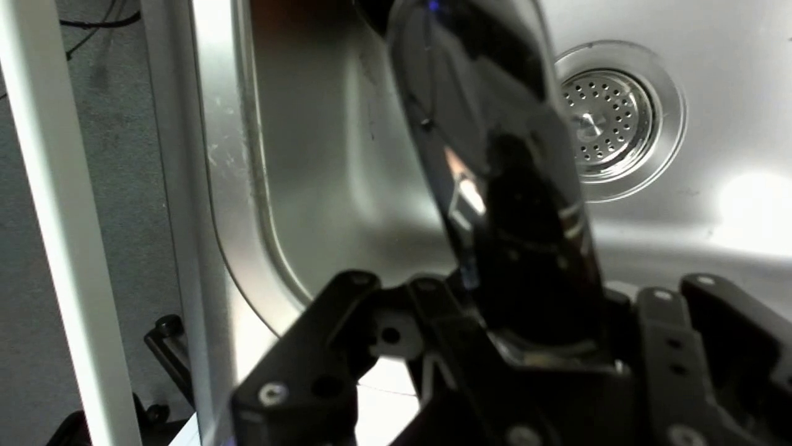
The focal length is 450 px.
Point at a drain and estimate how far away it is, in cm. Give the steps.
Location: (606, 98)
Endpoints: (600, 71), (619, 162)
Apparent span = sqrt((619 - 600)**2 + (162 - 71)**2) = 93 px
Actual span ~ 7.3 cm
Distance from the camera = focal length * actual span / apparent span = 450 * 7.3 / 93 = 35.3 cm
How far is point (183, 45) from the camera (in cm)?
22.1
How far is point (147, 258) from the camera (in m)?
1.426
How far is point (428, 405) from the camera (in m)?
0.087
